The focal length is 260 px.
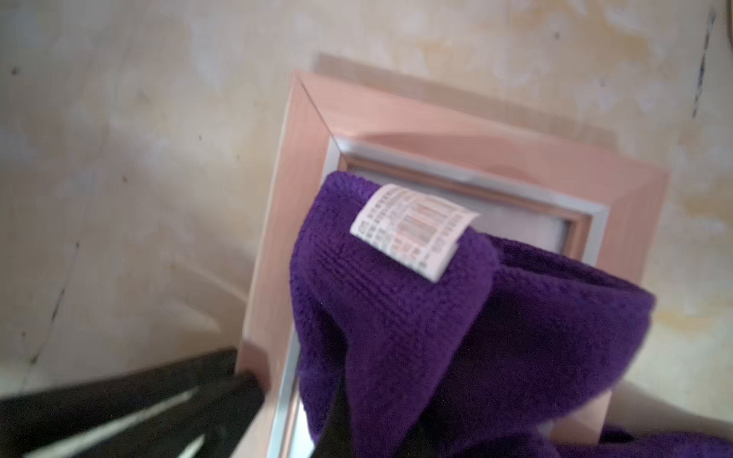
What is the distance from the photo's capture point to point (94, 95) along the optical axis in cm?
11.1

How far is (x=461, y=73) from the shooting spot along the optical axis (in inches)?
4.40

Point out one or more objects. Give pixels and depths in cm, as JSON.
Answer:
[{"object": "white woven tag", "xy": [413, 231], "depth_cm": 6.5}]

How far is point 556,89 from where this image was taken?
11.3 cm

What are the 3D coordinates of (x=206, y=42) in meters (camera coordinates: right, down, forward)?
(-0.069, -0.074, 0.111)

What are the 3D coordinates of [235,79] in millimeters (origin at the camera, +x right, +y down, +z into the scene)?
(-57, -60, 111)

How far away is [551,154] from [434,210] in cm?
6.4

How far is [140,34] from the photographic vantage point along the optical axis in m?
0.11

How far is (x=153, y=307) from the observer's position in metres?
0.12

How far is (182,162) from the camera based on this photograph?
113 millimetres

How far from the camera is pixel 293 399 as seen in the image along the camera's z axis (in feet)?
0.36

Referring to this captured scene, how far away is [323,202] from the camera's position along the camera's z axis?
85 mm

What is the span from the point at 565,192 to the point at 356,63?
98mm

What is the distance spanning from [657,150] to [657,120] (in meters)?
0.01

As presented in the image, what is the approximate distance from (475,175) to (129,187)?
0.15 metres
